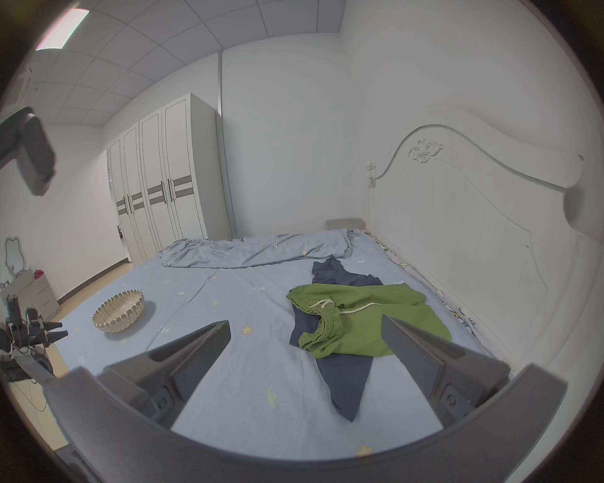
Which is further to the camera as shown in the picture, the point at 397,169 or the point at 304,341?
the point at 397,169

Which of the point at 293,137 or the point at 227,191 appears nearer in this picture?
the point at 293,137

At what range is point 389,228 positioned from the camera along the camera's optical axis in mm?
951

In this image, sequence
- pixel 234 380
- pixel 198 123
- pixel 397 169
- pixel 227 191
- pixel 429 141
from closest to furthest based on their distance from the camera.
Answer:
pixel 234 380 < pixel 429 141 < pixel 397 169 < pixel 198 123 < pixel 227 191

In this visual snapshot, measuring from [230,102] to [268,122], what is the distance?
57.4 centimetres

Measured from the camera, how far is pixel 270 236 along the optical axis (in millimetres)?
1199

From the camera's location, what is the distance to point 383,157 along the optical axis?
0.95m

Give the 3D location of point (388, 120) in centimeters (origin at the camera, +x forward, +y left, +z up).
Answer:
(76.2, -52.3, 72.6)

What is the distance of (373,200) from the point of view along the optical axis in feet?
3.83

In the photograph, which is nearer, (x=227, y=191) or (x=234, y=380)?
(x=234, y=380)

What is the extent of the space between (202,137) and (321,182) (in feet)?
4.51

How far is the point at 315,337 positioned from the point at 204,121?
2.08 metres

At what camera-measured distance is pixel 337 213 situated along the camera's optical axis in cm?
189.0

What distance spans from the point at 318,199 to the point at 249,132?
1.12m

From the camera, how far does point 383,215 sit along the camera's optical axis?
103.2 cm

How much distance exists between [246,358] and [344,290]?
1.223 ft

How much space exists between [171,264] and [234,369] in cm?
100.3

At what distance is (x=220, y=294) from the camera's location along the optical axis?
2.180 ft

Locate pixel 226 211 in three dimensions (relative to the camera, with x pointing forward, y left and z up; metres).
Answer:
(1.902, 0.919, 0.368)

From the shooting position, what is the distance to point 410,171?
0.65 metres

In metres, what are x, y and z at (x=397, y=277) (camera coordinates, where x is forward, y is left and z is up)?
(0.663, -0.437, -0.165)

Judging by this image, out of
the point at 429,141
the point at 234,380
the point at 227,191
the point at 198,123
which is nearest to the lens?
the point at 234,380

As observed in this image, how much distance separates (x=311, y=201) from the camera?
1850mm
